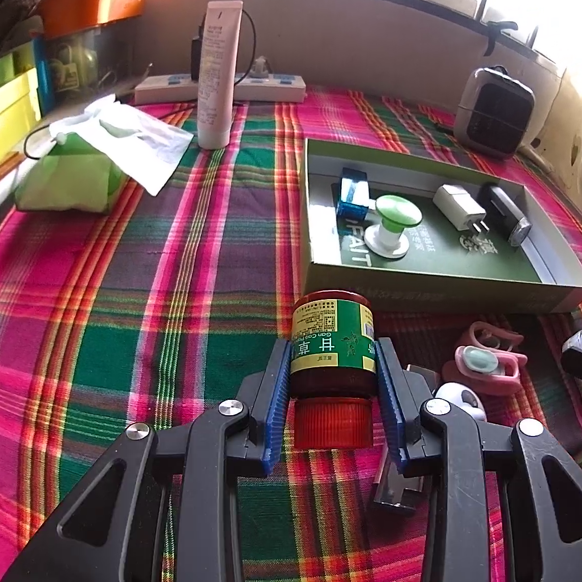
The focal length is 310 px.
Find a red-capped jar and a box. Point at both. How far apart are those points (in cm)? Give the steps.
Red-capped jar: at (332, 383), depth ≈ 9.6 cm
Box: at (482, 266), depth ≈ 23.4 cm
Difference in the image plane ≈ 12.8 cm
Depth difference = 23.4 - 9.6 = 13.8 cm
Distance = √(difference in the image plane² + depth difference²) = √(12.8² + 13.8²) = 18.8 cm
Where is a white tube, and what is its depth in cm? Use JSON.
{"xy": [222, 25], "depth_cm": 19.5}
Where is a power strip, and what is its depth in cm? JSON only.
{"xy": [157, 89], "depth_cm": 34.3}
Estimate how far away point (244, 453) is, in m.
0.066
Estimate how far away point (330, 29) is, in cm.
46.2
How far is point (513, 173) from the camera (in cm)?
41.3
